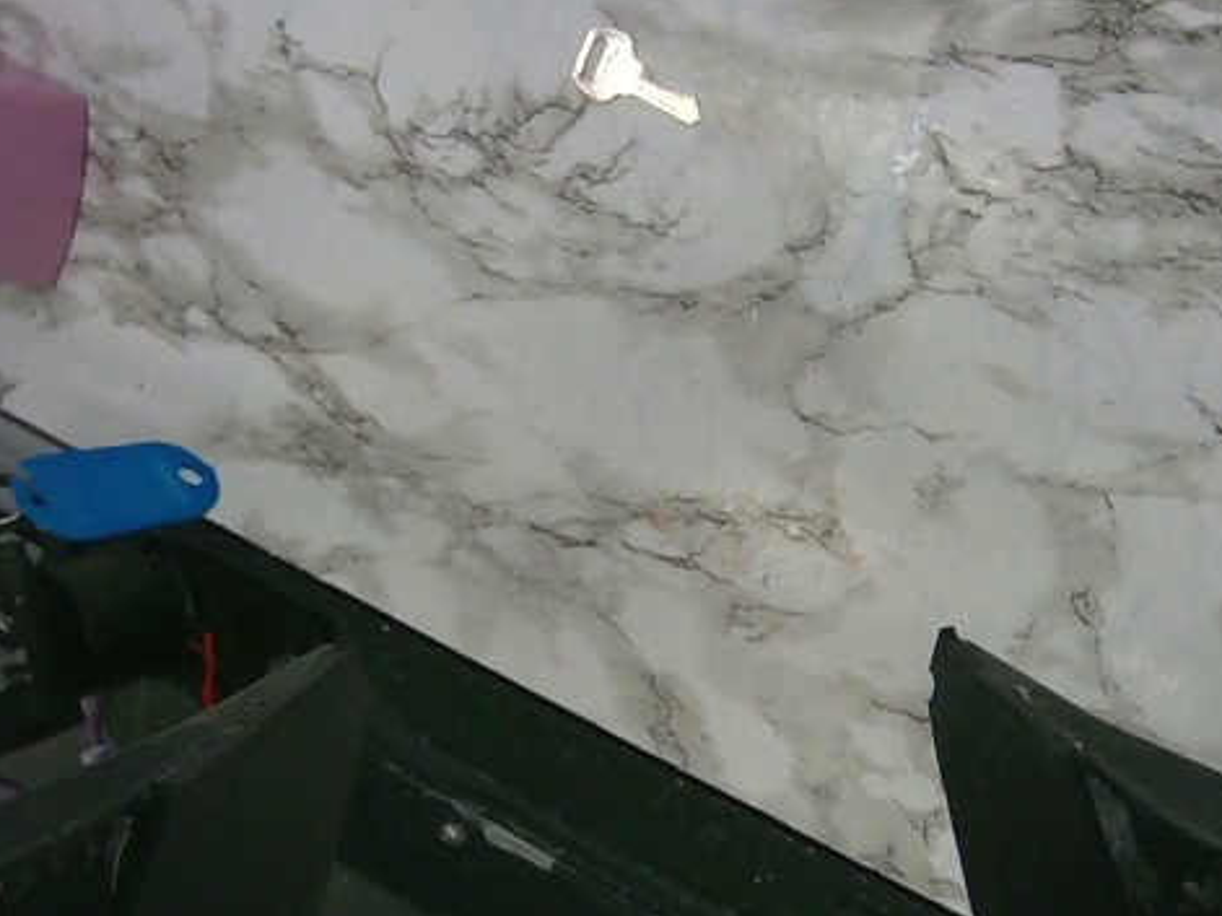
Which is more close to camera, the blue tag or the tiny silver key? Use a full sentence. Answer: In the depth comparison of the blue tag and the tiny silver key, the closer one is the blue tag.
how long is the blue tag actually, not in the image
Use a full sentence. Answer: End to end, the blue tag spans about 0.04m.
How wide does the blue tag measure? Use a full sentence. Answer: To grasp the blue tag, the gripper must open about 0.02m.
